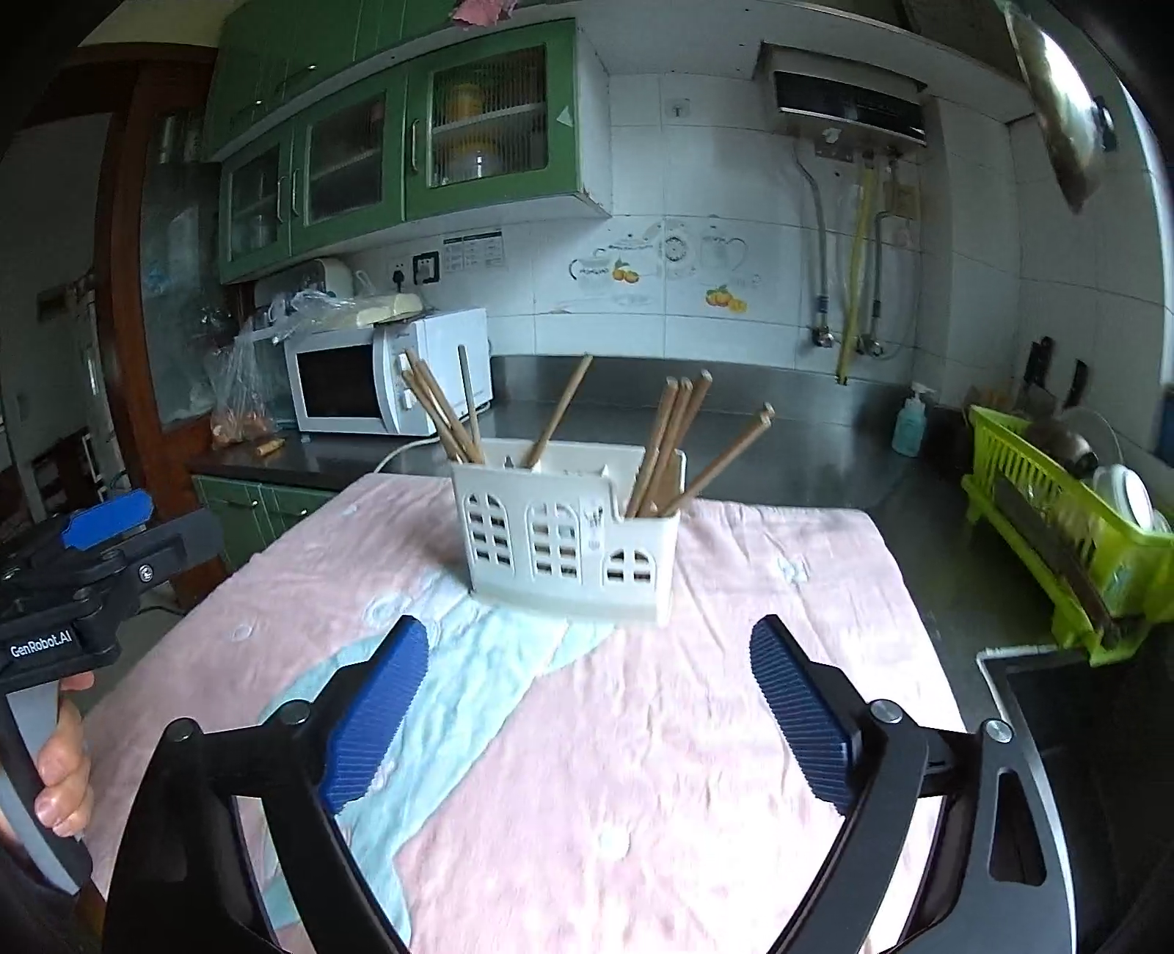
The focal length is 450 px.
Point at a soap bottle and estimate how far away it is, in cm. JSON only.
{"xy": [910, 422], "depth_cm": 80.4}
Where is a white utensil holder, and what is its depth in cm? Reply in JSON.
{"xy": [548, 534], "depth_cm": 37.3}
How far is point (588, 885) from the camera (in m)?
0.190
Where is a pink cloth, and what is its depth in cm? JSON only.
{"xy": [642, 809], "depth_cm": 23.7}
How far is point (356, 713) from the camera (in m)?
0.070
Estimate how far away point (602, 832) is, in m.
0.223
